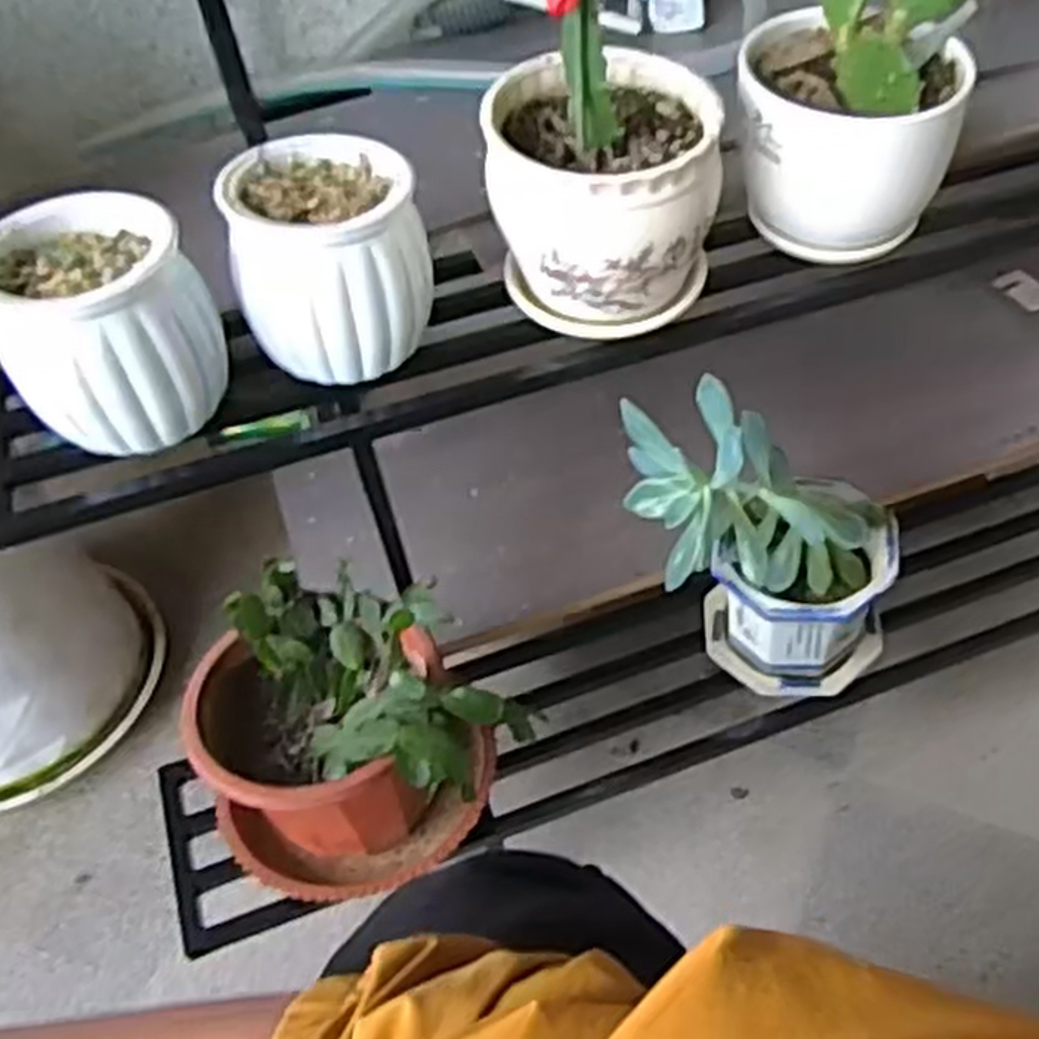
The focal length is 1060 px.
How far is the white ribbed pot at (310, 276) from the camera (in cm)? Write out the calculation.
Opposite edges: (326, 134), (326, 387)
True size: about 14.5 cm
Size in the image = 387 - 134 = 253 px
Distance = focal length * true size / size in the image = 1060 * 14.5 / 253 = 60.8 cm
